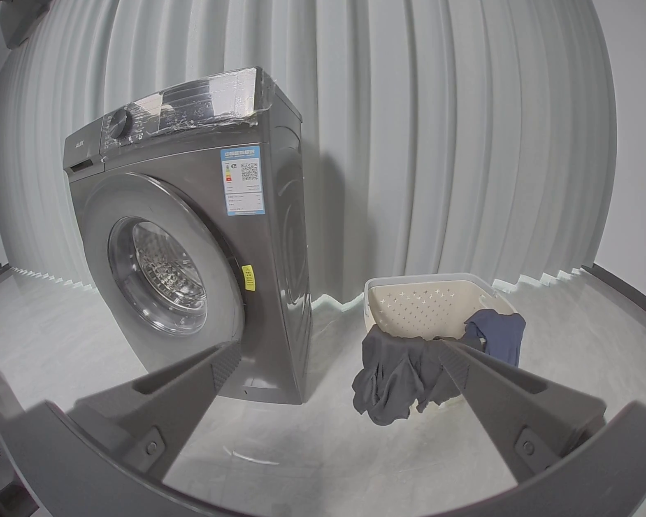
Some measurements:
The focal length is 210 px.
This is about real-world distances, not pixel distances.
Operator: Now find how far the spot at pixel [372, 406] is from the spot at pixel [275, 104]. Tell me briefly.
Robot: It comes to 656mm.
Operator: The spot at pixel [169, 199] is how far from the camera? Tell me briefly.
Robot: Around 297mm.
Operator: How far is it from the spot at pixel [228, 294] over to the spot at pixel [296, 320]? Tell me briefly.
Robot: Looks like 240mm.
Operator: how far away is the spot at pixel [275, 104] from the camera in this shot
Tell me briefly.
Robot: The depth is 328mm.
